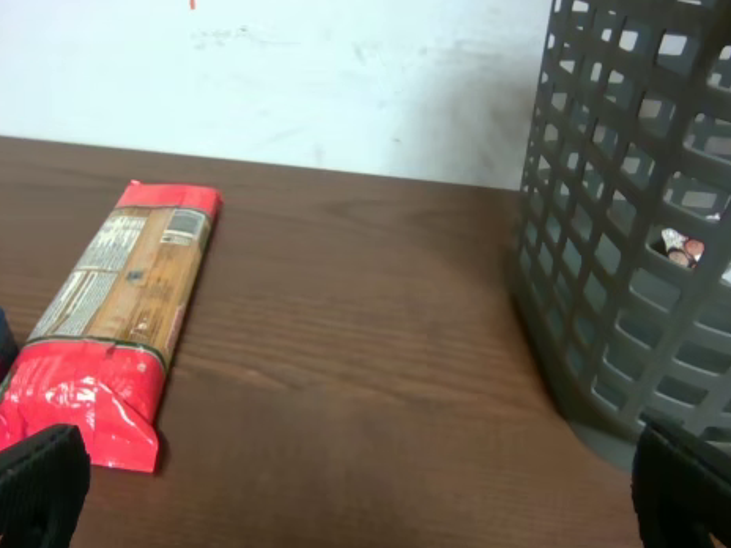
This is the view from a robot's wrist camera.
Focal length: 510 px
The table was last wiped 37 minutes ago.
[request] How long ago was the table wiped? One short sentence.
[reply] The table was wiped 37 minutes ago.
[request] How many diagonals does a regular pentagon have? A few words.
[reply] Five diagonals
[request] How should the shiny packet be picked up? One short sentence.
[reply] Grip it gently across its narrow sides so the wrapper doesn't tear.
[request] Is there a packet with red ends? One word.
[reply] Yes
[request] distance camera the basket wall @ 675,227
(in cm)
[reply] 21.1 centimeters
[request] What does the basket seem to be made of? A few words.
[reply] Grey plastic
